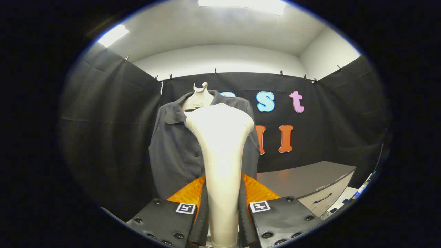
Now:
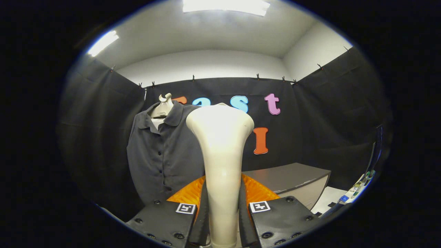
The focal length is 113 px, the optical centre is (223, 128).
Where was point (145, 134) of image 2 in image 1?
[175, 131]
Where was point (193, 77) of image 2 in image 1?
[215, 70]
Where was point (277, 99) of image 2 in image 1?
[300, 97]
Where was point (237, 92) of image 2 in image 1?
[263, 88]
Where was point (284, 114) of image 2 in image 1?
[307, 112]
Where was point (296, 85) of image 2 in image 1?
[317, 84]
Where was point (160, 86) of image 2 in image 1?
[178, 79]
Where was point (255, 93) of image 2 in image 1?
[280, 90]
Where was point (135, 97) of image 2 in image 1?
[151, 91]
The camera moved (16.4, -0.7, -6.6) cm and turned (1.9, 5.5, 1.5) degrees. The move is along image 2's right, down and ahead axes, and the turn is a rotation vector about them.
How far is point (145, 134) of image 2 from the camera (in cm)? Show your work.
In image 1: (175, 131)
Lens distortion: too large to triangulate
Depth ~ 47.5 cm
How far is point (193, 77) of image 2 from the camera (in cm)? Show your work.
In image 1: (215, 70)
Lens distortion: too large to triangulate
Depth ~ 136.1 cm
